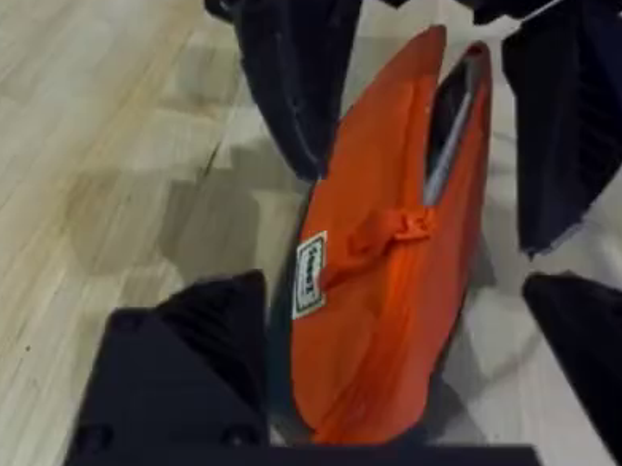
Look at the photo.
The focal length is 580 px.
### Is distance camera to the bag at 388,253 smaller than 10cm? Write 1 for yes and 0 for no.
0

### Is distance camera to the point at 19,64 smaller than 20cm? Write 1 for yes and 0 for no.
0

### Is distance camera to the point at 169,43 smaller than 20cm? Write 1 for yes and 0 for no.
0

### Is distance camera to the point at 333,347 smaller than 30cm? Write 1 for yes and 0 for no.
1

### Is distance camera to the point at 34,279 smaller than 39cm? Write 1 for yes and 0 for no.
1

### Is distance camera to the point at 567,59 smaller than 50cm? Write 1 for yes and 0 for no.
1

